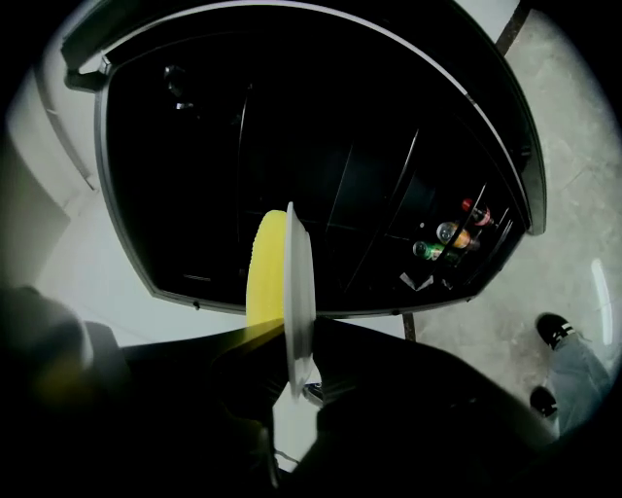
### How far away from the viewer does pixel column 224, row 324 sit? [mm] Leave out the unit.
498

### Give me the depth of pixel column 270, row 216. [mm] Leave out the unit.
143

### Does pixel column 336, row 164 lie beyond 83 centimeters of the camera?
no

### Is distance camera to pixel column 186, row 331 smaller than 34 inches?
yes

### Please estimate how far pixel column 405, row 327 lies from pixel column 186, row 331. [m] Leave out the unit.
1.102

